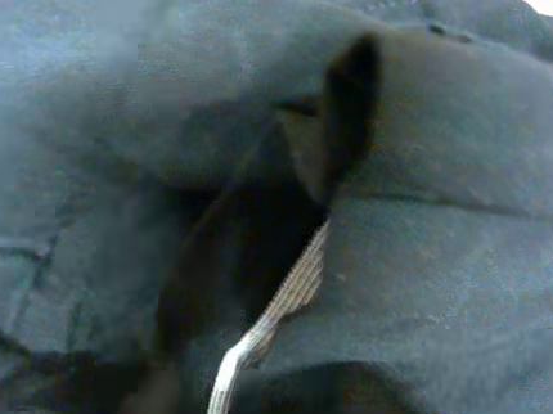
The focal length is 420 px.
Q: lateral offset of the dark cloth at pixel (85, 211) from the end effector's fingertips. Give it in m.

left: 0.048

Work out how far the dark cloth is from the camera's viewpoint. Give it in m. Number only.

0.115

Give the vertical distance between the gripper's pointing direction and the dark cloth in the hand-mounted camera view. Give it in m.

up: 0.028

